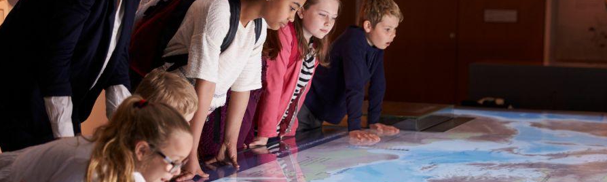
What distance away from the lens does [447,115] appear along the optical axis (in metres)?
3.97

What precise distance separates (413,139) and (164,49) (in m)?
1.14

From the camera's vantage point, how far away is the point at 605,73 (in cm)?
569

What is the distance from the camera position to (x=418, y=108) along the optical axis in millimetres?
3982

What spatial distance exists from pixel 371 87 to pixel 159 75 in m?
1.69

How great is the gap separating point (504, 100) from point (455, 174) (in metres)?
3.24

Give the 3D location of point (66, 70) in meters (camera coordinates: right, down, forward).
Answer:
(-0.55, -0.05, 2.16)

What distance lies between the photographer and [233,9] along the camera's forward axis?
250cm

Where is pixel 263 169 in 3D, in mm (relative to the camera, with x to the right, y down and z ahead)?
(-112, 222, 2618)

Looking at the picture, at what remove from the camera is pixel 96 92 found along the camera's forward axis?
7.82 ft

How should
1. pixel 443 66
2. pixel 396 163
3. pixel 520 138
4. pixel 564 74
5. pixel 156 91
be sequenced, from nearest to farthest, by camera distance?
1. pixel 156 91
2. pixel 396 163
3. pixel 520 138
4. pixel 564 74
5. pixel 443 66

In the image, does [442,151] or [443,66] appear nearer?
[442,151]

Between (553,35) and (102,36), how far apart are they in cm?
625

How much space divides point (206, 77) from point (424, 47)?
607 centimetres

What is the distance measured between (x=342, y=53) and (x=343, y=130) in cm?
31

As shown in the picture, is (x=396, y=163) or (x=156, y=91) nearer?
(x=156, y=91)

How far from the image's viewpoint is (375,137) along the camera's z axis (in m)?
3.33

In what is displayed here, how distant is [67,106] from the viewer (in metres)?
2.19

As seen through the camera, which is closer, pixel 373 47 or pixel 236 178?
pixel 236 178

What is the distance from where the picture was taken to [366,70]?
373 cm

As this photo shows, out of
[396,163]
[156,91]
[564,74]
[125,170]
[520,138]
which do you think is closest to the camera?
[125,170]

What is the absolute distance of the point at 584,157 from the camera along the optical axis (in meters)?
3.01

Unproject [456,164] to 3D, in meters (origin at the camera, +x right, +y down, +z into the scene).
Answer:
(0.47, 0.22, 2.81)
